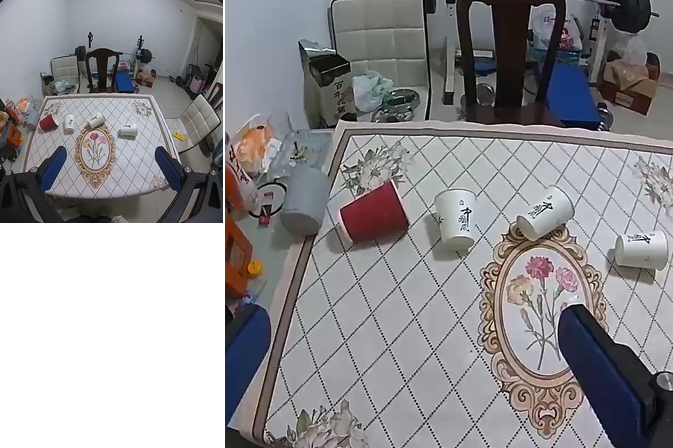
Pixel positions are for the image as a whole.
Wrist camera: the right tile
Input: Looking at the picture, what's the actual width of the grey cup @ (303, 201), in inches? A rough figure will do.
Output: about 3 in
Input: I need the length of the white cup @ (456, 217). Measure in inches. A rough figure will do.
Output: about 4 in
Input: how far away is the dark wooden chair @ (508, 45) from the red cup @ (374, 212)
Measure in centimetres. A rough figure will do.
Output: about 100 cm
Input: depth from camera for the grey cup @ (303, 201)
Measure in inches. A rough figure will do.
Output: about 24 in
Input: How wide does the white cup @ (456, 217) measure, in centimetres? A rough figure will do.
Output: about 6 cm
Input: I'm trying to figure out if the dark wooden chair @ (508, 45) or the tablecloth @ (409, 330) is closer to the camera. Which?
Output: the tablecloth
